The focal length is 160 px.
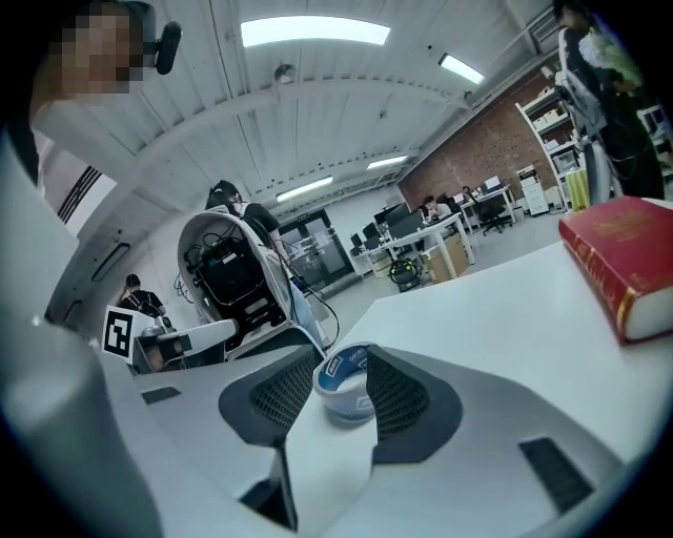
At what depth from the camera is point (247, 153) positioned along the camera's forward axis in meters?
1.883

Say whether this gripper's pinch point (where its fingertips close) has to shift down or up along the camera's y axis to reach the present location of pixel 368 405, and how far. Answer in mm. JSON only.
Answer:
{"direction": "down", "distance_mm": 84}

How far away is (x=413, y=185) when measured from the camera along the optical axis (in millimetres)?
4746

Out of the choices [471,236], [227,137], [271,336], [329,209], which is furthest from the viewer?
[329,209]

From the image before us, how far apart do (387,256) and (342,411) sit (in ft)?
13.115

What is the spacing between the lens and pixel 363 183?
458.5 cm

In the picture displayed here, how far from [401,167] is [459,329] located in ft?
18.746

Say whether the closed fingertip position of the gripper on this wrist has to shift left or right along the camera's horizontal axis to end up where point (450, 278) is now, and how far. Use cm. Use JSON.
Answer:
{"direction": "right", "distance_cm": 148.7}

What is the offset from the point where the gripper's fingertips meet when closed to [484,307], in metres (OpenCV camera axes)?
(0.247, 0.010, 0.097)

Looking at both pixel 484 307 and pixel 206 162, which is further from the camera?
pixel 206 162

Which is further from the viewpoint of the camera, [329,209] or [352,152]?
[329,209]

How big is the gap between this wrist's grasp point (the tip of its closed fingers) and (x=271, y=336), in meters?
0.432

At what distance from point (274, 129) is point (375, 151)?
274.4cm

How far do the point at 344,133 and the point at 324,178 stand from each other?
929mm

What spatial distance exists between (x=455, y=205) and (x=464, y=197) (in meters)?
1.942

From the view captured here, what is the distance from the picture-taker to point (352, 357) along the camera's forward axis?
21.6 cm

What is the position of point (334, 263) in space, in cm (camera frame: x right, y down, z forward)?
(-7.4, -16.5, 474.1)

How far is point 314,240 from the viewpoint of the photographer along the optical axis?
466.2 cm

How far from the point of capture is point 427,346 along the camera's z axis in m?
0.208

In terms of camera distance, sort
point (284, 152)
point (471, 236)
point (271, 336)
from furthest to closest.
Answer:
point (471, 236), point (284, 152), point (271, 336)

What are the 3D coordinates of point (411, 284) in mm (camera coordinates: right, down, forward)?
(1153, 241, 2346)

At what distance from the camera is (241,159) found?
1908 millimetres

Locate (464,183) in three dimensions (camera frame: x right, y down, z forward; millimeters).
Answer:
(3398, -2293, 3315)

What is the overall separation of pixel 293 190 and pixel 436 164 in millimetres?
4145

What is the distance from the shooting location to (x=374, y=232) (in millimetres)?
3317

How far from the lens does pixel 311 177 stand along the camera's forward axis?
3324 millimetres

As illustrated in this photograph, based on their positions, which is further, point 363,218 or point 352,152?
point 363,218
